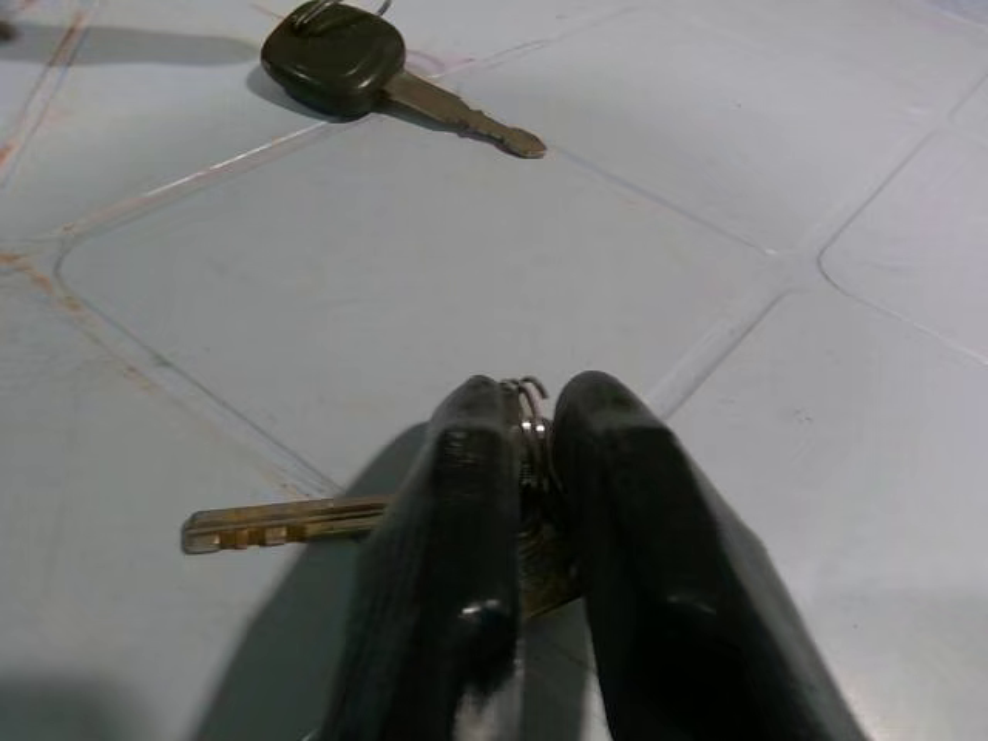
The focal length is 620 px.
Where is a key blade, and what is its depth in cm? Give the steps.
Position in the image: (406, 88)
Edge pixels: (390, 81), (544, 152)
Size in the image = sqrt((544 - 390)^2 + (152 - 81)^2) = 170 px
Actual size ≈ 4.9 cm
Distance from the camera = focal length * actual size / size in the image = 620 * 4.9 / 170 = 17.9 cm
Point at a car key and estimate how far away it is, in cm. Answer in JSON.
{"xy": [341, 62], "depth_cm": 16.9}
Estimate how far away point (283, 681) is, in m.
0.083
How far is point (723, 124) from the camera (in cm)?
18.4
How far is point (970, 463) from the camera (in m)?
0.117
